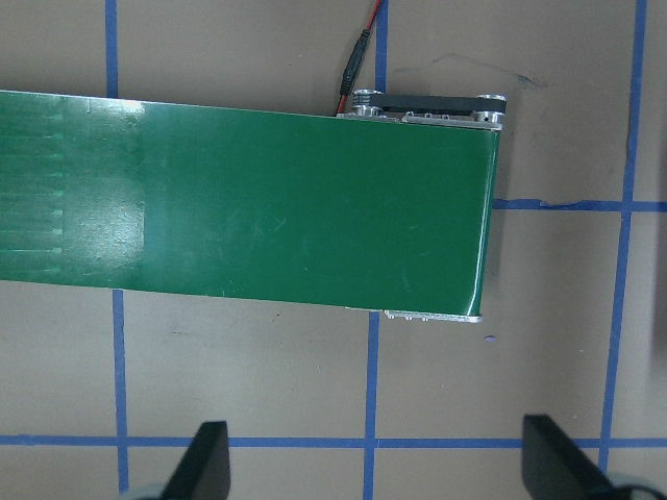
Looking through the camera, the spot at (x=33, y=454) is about 47.4 centimetres away.
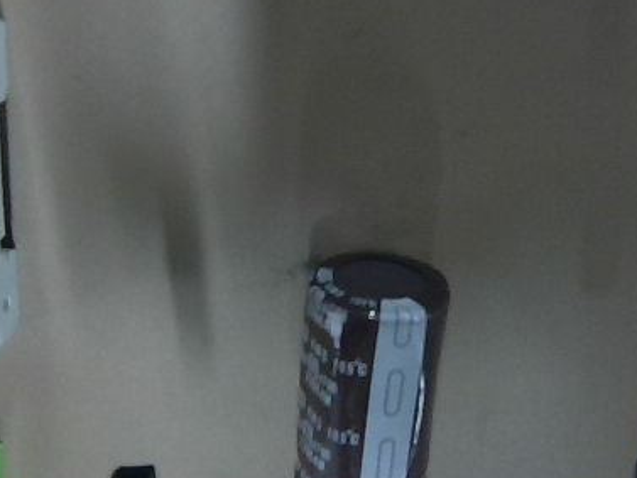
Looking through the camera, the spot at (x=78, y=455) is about 21.3 centimetres away.
